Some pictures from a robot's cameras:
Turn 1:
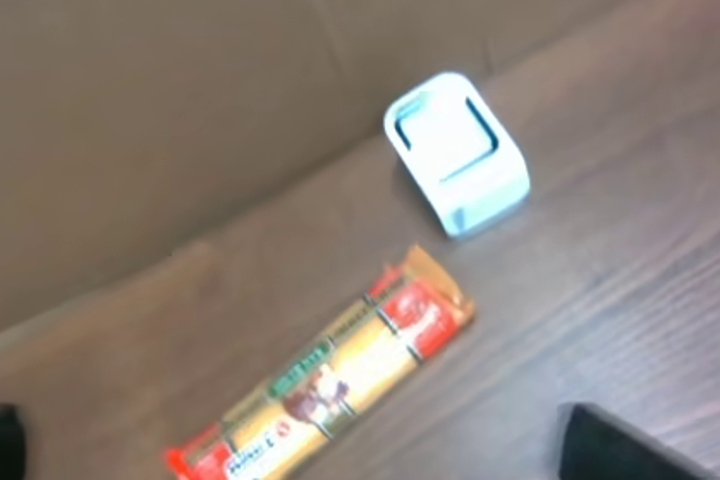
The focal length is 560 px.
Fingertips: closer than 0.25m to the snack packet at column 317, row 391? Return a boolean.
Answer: False
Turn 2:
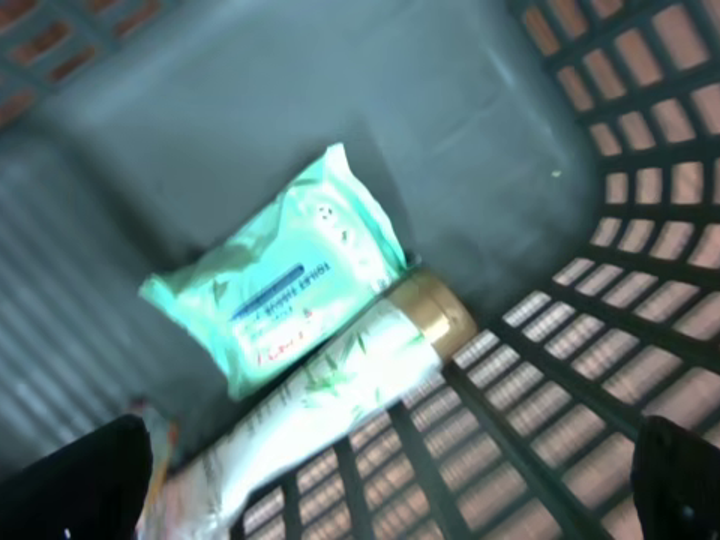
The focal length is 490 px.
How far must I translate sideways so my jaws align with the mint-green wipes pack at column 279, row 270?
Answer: Left: 0.053m
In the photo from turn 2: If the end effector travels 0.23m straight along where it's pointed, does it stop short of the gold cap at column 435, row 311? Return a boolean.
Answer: False
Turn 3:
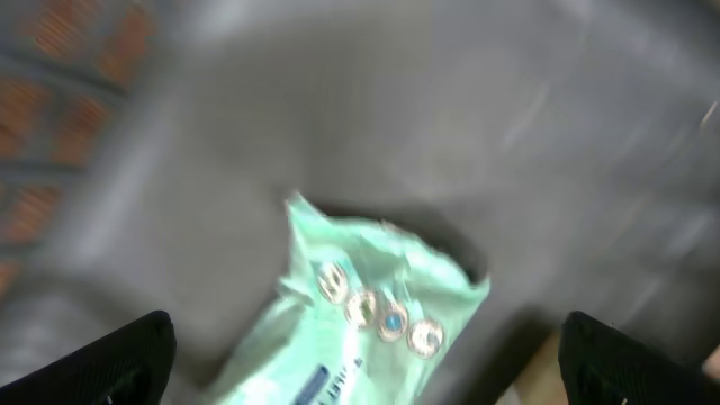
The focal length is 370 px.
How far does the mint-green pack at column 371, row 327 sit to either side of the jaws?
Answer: Right: 0.004m
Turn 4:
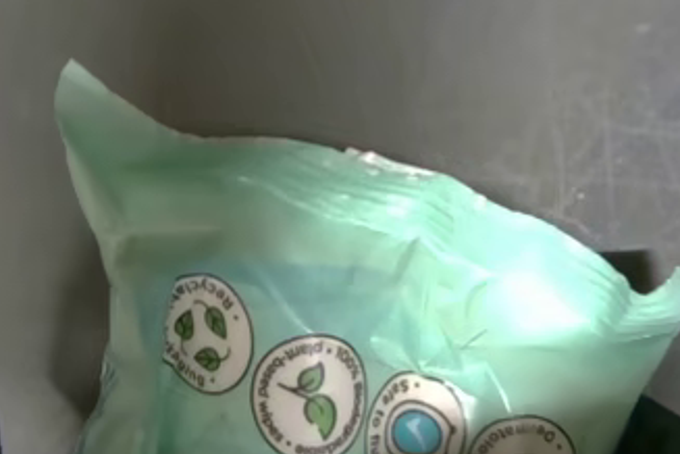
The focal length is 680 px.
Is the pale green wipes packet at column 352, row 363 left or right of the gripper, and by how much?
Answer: Right: 0.008m
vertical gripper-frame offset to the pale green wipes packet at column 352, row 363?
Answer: Up: 0.015m
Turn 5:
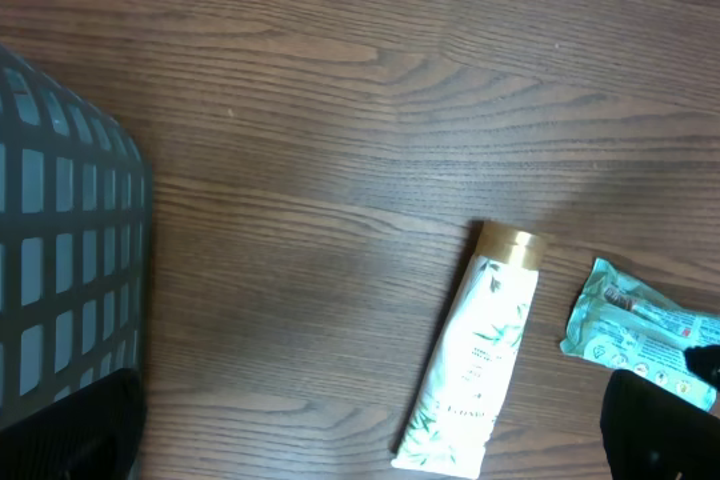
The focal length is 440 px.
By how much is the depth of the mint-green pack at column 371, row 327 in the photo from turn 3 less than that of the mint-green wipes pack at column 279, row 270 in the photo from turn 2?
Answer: 0.114m
